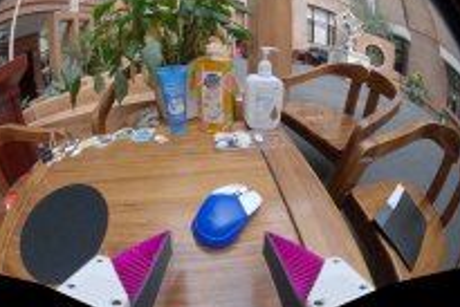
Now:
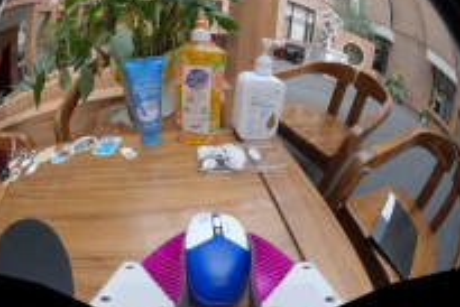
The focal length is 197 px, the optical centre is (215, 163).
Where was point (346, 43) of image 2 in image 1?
[368, 45]
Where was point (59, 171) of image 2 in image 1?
[102, 152]
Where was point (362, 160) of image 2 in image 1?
[363, 148]
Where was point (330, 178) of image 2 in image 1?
[341, 170]
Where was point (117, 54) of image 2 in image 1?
[149, 63]
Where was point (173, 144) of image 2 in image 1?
[196, 133]
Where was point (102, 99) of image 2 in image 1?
[134, 103]
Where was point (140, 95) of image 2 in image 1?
[169, 94]
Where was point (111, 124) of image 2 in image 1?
[140, 124]
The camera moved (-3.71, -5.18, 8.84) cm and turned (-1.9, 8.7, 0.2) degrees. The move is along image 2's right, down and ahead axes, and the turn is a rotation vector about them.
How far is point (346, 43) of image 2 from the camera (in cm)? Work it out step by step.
In image 1: (368, 45)
Lens distortion: too large to triangulate
Estimated depth ~ 432.0 cm
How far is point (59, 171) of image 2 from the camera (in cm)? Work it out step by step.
In image 1: (102, 152)
Lens distortion: too large to triangulate
Estimated depth ~ 27.4 cm
